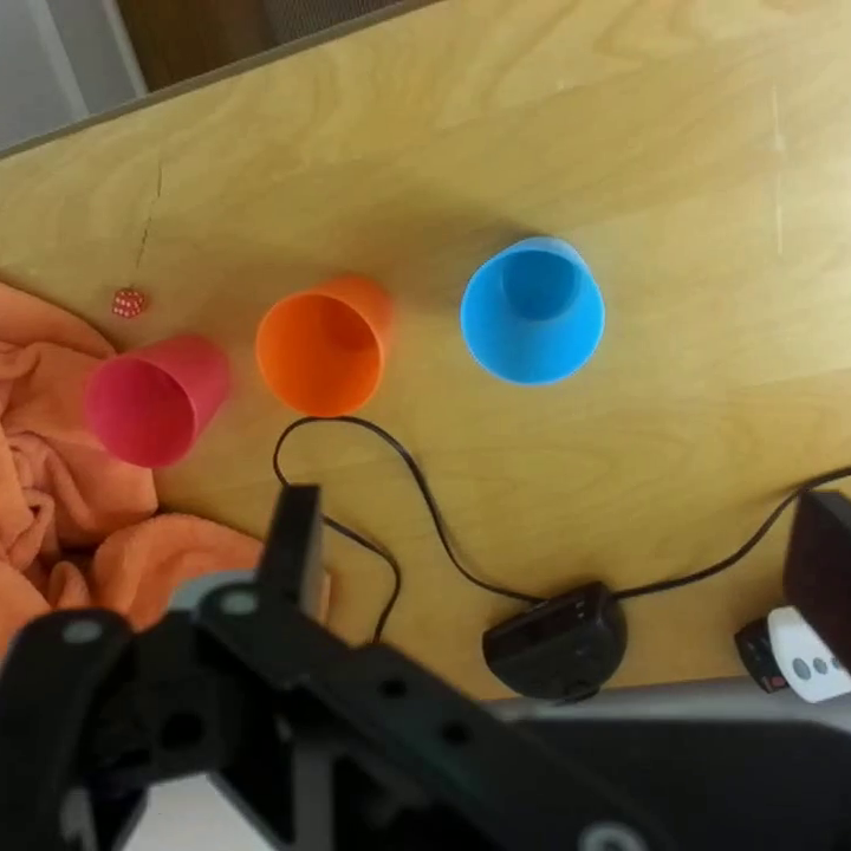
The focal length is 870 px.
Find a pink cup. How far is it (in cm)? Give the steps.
Position in the image: (173, 368)
Opposite edges: (111, 453), (194, 335)
Span in pixels = √((194 − 111)² + (453 − 335)²) = 144 px
Physical span ≈ 9.6 cm
Distance from the camera = focal length × physical span ÷ span in pixels = 870 × 9.6 ÷ 144 = 58.0 cm
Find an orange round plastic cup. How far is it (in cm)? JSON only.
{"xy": [324, 329], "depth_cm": 57.3}
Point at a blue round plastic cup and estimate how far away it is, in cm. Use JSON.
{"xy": [530, 309], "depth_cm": 54.9}
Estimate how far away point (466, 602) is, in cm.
65.0
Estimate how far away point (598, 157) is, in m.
0.504
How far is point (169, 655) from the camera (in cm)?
11.1
